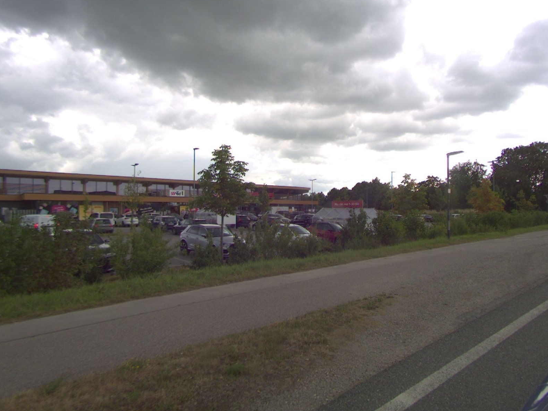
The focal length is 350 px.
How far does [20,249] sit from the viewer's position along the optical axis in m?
8.36

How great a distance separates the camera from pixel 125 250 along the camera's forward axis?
429 inches

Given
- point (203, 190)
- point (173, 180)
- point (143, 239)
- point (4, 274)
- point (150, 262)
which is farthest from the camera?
point (173, 180)

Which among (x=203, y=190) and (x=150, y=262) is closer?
(x=150, y=262)

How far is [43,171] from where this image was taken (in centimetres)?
5928

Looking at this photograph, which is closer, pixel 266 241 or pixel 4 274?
pixel 4 274

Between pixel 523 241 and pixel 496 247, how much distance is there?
3.23 m

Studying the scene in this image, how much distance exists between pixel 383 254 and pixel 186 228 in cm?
1113

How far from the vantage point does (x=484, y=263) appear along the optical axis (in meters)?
9.05

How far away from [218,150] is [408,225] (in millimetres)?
11083

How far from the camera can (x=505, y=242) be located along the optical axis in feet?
48.0

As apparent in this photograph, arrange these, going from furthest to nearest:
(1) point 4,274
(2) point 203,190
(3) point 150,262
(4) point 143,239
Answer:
(2) point 203,190 > (4) point 143,239 > (3) point 150,262 > (1) point 4,274

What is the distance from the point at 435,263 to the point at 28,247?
1022 centimetres

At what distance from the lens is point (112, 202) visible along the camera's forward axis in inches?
2424

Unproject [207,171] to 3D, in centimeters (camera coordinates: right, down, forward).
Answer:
(-256, -127, 1348)

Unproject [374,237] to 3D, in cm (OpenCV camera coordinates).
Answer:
(561, 172, 1907)

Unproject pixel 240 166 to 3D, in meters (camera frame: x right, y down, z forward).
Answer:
(-1.34, -1.50, 13.69)

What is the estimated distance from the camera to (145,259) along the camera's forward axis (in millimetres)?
10195

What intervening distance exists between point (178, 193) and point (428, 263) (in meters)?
62.9

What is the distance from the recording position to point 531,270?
7.82m

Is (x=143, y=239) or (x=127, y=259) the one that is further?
(x=143, y=239)

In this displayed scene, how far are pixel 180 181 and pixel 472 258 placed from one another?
69.8m

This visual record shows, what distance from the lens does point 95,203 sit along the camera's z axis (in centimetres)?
6024
